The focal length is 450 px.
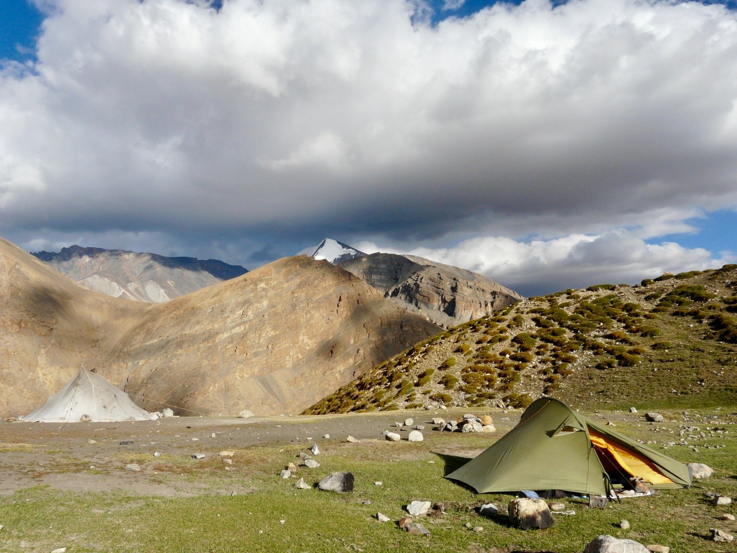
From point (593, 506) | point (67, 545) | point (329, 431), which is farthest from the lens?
point (329, 431)

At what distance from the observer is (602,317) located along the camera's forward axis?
54.5m

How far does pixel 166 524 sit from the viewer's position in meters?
10.7

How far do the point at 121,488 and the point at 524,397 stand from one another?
37.6m

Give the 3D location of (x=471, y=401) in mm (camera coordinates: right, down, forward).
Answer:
(10503, 12702, 45469)

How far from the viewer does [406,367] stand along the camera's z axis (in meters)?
58.9

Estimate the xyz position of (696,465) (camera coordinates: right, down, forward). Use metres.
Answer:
(10.76, 6.21, 14.70)

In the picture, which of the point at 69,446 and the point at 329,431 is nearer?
the point at 69,446

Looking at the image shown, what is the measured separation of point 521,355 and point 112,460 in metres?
42.7

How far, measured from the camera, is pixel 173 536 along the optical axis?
9.94 m

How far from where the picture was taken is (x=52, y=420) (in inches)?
1629

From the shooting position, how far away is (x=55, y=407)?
4297 cm

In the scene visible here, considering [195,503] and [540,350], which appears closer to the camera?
[195,503]

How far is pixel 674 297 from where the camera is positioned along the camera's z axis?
178 feet

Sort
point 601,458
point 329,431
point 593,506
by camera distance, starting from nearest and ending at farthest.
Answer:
point 593,506 → point 601,458 → point 329,431

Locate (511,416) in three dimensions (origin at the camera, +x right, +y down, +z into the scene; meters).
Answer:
(10.96, 10.72, 34.31)

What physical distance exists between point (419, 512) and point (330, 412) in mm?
51095

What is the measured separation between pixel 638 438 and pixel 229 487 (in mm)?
19692

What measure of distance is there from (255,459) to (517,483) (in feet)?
35.7

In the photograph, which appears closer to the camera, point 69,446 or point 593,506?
point 593,506

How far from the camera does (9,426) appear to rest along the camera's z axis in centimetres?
3469

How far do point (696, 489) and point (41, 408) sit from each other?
53447mm

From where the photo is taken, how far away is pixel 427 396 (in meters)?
48.0
